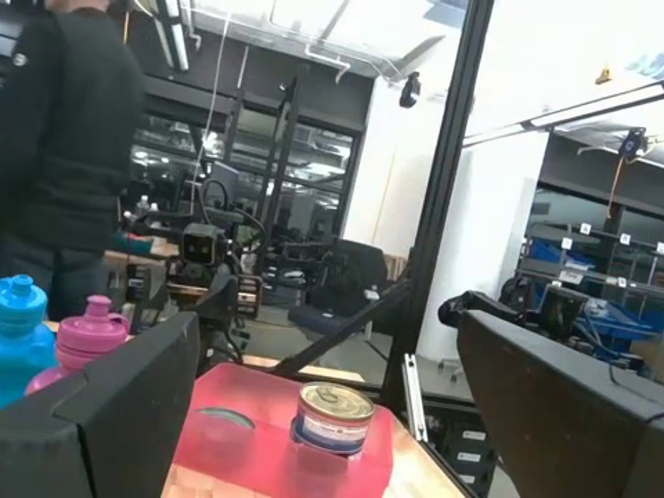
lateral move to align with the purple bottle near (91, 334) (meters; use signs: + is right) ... -0.155
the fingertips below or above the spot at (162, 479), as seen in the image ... above
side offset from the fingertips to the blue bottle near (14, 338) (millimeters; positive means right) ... -271
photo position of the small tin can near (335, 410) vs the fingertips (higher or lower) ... lower
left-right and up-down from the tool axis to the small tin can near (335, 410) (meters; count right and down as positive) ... [0.031, 0.267]
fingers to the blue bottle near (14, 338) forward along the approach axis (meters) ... 0.262
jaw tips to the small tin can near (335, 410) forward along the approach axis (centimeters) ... 29.8
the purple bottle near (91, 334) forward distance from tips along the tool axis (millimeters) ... 180
